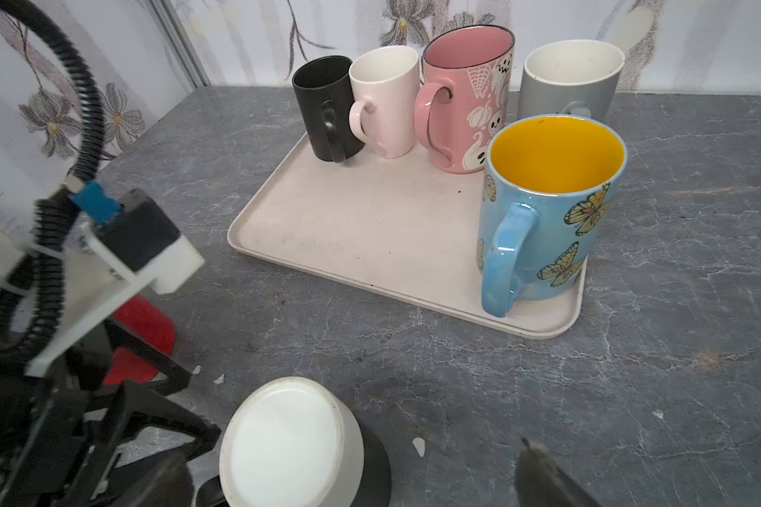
[request] If the arm adds an item to the right end of the row formed by the black mug at pixel (327, 98) and the grey mug at pixel (572, 71), which one does it go next to, the grey mug at pixel (572, 71) or the black mug at pixel (327, 98)?
(1) the grey mug (2) the black mug
[reply] (1)
[request] Is this statement false or true: the grey mug at pixel (572, 71) is not to the left of the black mug at pixel (327, 98)?
(1) false (2) true
[reply] (2)
